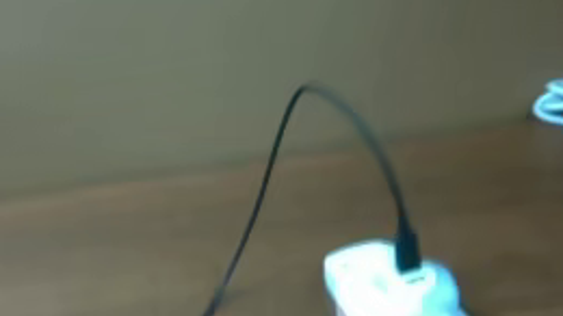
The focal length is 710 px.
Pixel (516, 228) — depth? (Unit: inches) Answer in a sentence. The z-distance from the camera to pixel (516, 228) is 21.9 inches.
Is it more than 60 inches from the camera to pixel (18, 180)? no
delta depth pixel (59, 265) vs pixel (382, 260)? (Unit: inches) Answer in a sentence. The offset in depth of pixel (59, 265) relative to pixel (382, 260) is 4.6 inches.
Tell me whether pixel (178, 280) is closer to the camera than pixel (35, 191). yes
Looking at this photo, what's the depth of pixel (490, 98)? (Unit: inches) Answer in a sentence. The distance from the camera to pixel (490, 98) is 27.4 inches.
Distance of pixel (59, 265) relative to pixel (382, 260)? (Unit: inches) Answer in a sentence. Measured in 3D, the distance from pixel (382, 260) to pixel (59, 265) is 10.8 inches.
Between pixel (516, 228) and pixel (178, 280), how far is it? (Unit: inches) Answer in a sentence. The distance of pixel (178, 280) from pixel (516, 228) is about 10.3 inches.
